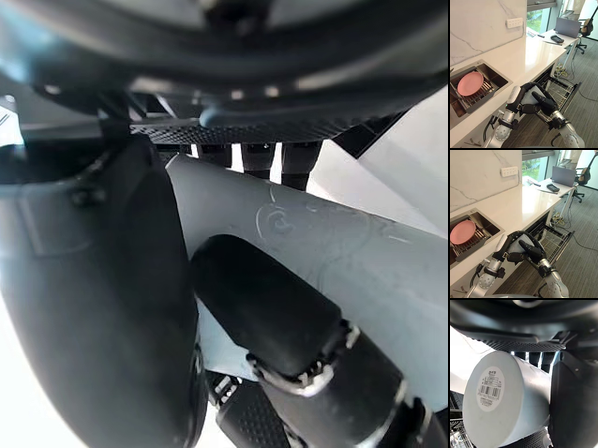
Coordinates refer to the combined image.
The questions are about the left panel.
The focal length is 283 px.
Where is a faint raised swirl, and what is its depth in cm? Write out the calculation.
Location: (279, 220)
Edge pixels: (268, 203), (277, 235)
Apparent size = sqrt((277 - 268)^2 + (235 - 203)^2) = 33 px
Real size: about 1.1 cm
Distance = focal length * real size / apparent size = 283 * 1.1 / 33 = 9.4 cm
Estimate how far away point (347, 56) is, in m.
0.04
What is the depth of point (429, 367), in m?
0.09
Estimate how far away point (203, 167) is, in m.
0.10
